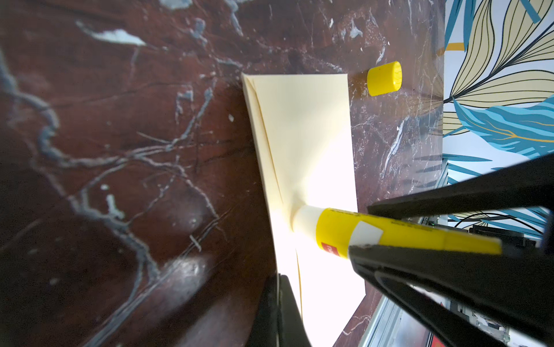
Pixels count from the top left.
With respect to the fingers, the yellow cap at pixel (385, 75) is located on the right.
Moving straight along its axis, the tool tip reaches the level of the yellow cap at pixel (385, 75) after 6 inches.
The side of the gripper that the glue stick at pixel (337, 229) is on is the right.
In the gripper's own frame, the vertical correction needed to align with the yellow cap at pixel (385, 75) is 3 inches up.
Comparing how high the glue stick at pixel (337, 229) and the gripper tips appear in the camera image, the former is higher.
